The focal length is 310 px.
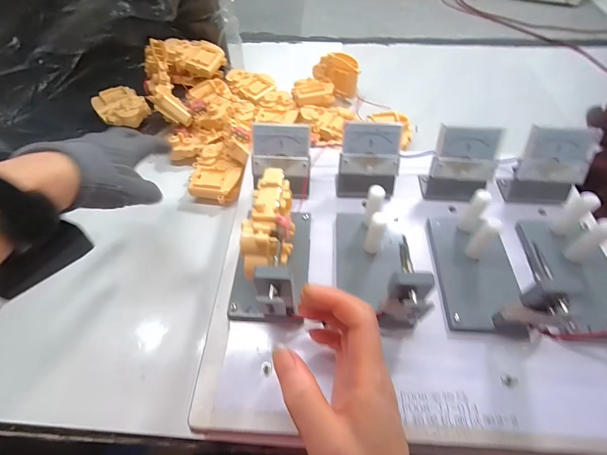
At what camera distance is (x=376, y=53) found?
28.67 inches

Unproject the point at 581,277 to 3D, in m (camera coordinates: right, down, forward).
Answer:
(0.262, 0.047, 0.297)

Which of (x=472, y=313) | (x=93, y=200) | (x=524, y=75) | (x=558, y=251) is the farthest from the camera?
(x=524, y=75)

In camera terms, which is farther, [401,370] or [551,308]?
[401,370]

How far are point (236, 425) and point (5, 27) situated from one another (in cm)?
66.6

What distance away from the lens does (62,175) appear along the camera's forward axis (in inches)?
8.64

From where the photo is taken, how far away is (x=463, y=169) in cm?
34.2

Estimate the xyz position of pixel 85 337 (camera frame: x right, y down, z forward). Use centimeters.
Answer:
(-23.9, 12.1, 34.5)

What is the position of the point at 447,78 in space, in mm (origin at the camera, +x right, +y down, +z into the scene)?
(310, -319, 675)

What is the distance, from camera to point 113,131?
0.314 meters

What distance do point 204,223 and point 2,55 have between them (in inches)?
16.76

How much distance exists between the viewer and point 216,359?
0.264 metres

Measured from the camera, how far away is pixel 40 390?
1.019ft

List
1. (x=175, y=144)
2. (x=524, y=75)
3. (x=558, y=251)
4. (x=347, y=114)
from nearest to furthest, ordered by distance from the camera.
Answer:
(x=558, y=251) < (x=175, y=144) < (x=347, y=114) < (x=524, y=75)

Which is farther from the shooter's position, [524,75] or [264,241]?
[524,75]

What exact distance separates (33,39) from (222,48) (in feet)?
0.990

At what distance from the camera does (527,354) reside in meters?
0.267

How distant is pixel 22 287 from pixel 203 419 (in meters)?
0.167

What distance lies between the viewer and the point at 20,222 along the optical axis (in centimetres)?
20.0

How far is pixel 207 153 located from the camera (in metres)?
0.464

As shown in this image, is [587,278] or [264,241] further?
[587,278]

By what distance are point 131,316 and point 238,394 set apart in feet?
0.596

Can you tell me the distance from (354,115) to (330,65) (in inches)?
4.68
